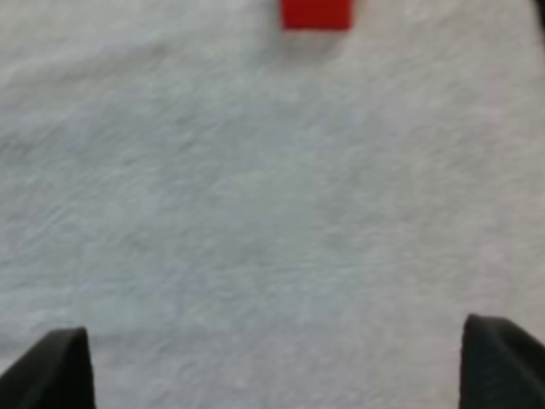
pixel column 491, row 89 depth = 16.6 inches
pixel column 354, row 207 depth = 15.5 inches
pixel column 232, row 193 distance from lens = 15.9 inches
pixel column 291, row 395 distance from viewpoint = 14.0 inches
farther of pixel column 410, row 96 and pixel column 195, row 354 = pixel column 410, row 96
